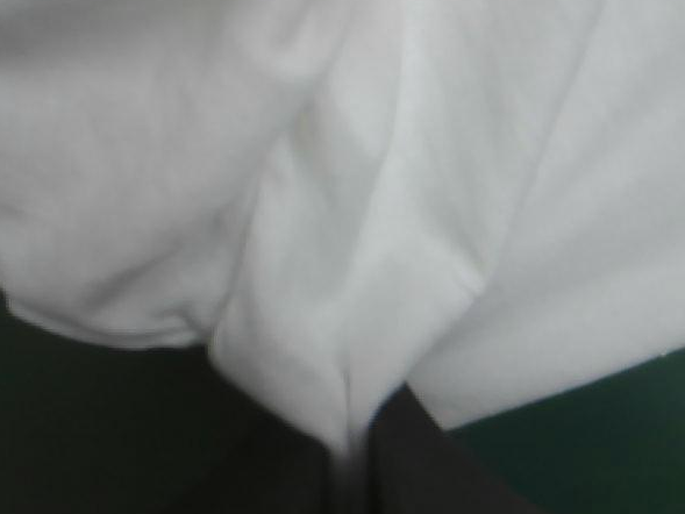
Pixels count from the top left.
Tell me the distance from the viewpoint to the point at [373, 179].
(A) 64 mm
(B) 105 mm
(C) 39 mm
(B)
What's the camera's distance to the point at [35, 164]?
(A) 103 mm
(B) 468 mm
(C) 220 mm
(A)
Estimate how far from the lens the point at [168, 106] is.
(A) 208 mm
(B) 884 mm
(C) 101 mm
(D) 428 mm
(C)
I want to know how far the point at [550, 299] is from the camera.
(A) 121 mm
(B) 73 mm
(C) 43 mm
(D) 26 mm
(A)
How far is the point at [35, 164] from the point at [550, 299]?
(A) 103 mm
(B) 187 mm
(A)
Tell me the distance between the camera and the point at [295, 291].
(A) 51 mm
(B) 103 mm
(B)
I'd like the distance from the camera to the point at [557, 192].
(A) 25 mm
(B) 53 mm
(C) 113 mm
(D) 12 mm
(C)
